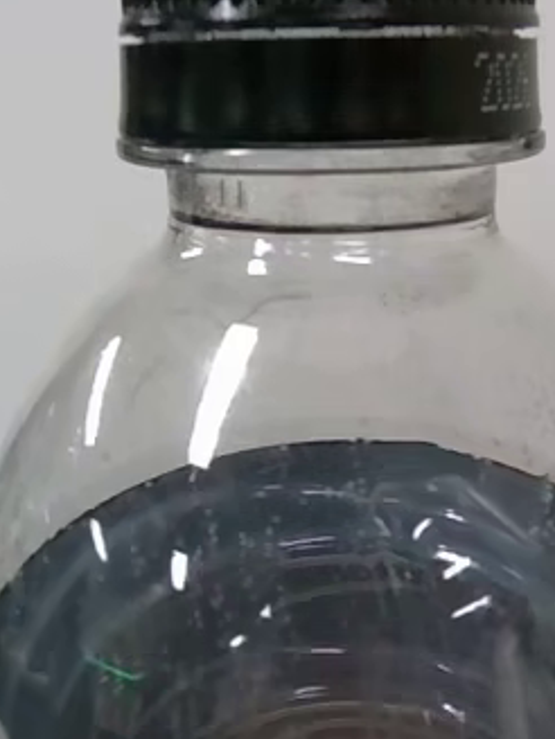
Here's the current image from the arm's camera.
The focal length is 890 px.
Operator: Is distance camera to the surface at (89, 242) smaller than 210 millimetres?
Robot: no
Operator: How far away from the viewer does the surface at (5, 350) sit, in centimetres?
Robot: 57.7
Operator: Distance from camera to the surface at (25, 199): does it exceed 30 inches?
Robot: no
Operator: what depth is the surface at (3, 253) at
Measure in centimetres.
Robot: 55.5
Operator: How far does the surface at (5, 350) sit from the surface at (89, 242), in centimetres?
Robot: 11.8
